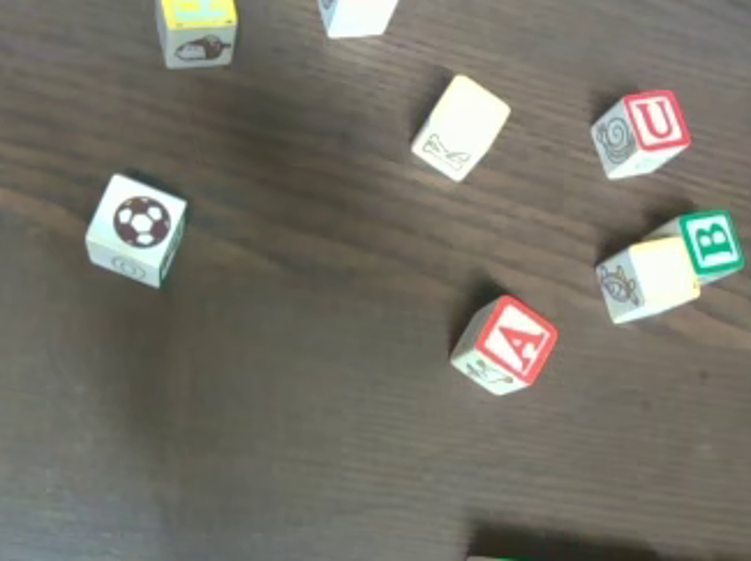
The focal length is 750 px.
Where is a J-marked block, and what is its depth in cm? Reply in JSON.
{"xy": [135, 234], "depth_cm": 28.8}
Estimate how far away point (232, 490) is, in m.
0.31
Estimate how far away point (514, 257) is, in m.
0.36
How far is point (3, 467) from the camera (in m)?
0.29
